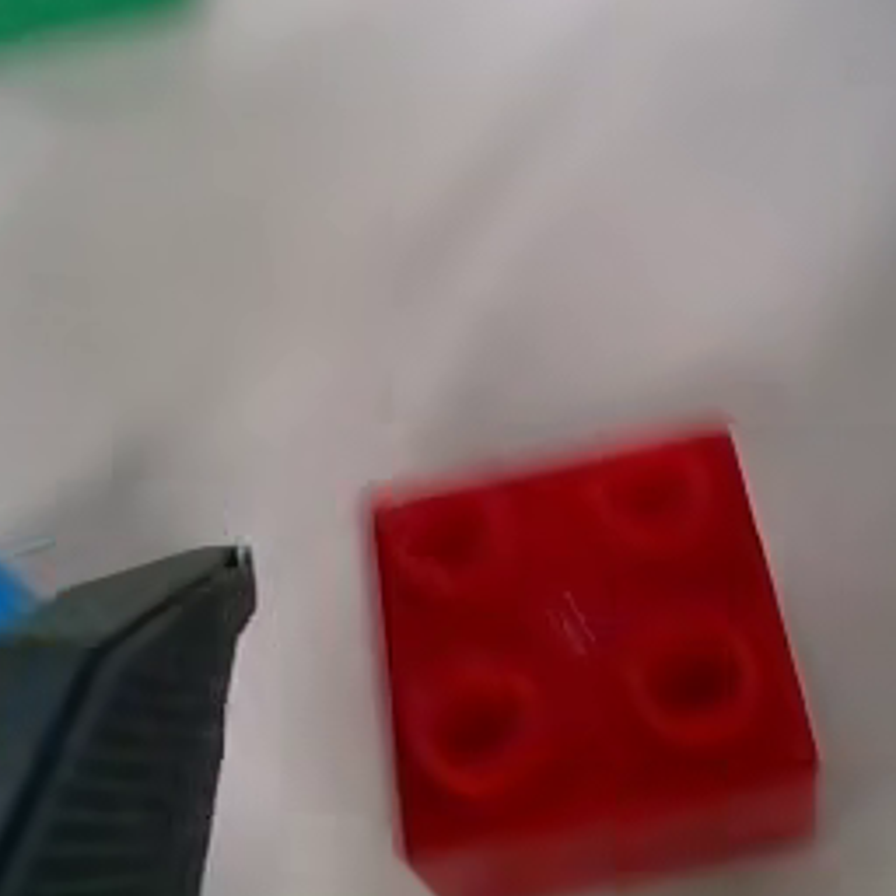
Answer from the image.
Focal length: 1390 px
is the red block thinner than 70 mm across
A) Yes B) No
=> A
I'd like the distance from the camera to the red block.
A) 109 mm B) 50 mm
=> A
